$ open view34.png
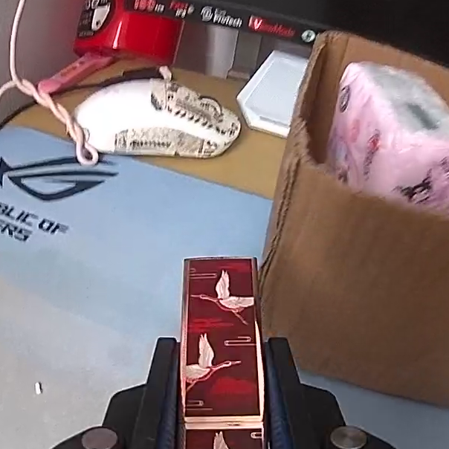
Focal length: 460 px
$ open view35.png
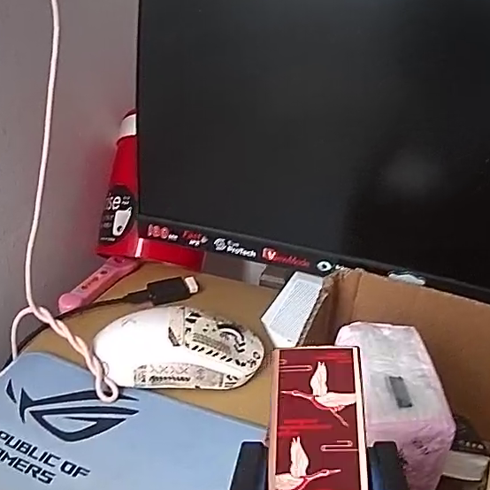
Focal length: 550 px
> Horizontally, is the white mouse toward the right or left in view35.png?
Left.
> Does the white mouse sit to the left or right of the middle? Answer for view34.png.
Left.
